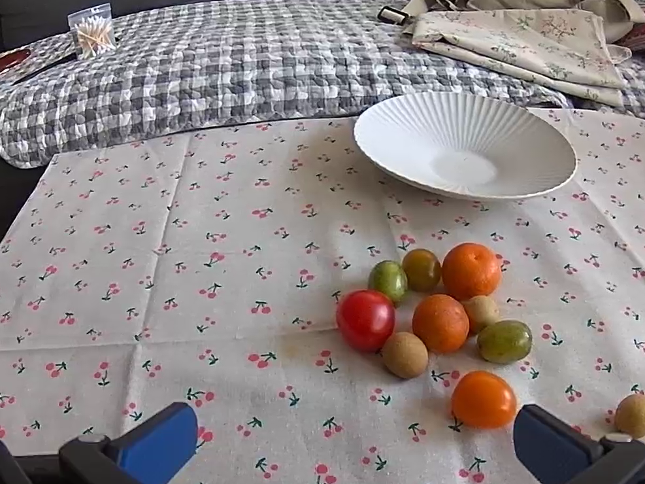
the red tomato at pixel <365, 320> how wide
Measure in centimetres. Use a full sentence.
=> The span of the red tomato at pixel <365, 320> from edge to edge is 3.7 cm.
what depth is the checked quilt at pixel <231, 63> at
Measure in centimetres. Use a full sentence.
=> The checked quilt at pixel <231, 63> sits 53.2 cm from the camera.
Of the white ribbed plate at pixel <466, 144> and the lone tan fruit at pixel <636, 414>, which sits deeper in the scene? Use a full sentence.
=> In this photo, of the white ribbed plate at pixel <466, 144> and the lone tan fruit at pixel <636, 414>, the more distant one is the white ribbed plate.
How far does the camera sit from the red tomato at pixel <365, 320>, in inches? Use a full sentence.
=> From the viewpoint of this photo, the red tomato at pixel <365, 320> is 11.6 in away.
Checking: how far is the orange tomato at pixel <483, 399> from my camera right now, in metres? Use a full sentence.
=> The orange tomato at pixel <483, 399> lies at roughly 0.257 m from the camera.
